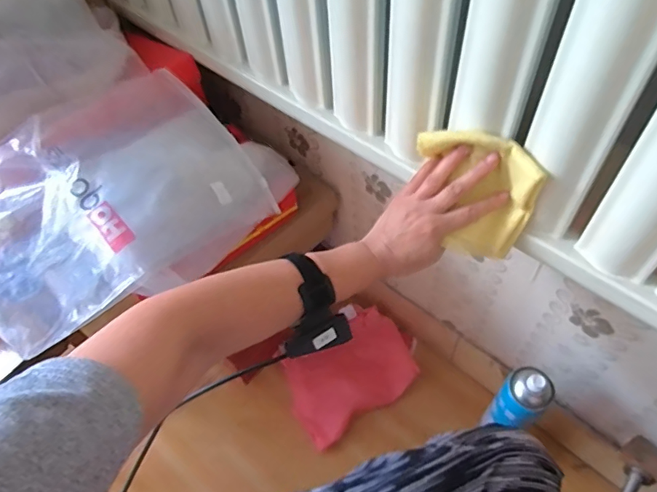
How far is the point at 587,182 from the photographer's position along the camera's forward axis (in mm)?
432

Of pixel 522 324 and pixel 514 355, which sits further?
pixel 514 355

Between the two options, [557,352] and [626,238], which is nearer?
[626,238]

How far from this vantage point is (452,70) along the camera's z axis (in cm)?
46.0

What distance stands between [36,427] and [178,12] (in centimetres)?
67.5

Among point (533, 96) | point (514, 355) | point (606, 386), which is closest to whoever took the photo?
point (533, 96)

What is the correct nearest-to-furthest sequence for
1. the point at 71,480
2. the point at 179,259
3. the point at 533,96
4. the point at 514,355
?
the point at 71,480
the point at 533,96
the point at 179,259
the point at 514,355

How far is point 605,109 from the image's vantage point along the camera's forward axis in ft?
1.204

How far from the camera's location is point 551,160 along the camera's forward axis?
435mm

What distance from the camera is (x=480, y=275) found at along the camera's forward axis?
28.71 inches

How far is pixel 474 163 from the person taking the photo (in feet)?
1.584

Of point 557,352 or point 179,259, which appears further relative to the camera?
point 557,352

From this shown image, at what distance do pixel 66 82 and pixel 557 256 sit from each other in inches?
26.72

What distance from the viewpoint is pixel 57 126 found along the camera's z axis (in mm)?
665

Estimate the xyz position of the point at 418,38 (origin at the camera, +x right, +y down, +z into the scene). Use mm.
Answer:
(87, -200, 465)

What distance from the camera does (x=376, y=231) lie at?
0.522m

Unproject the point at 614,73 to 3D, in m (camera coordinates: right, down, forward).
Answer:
(0.209, -0.127, 0.345)

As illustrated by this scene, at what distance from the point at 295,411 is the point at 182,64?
2.130ft

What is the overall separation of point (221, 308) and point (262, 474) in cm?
62.4

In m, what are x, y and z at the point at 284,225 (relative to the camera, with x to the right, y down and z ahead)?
(-0.074, -0.034, 0.830)

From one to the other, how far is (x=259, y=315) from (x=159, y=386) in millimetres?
106

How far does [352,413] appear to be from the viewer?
90.9 centimetres

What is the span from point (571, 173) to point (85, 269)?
537 millimetres
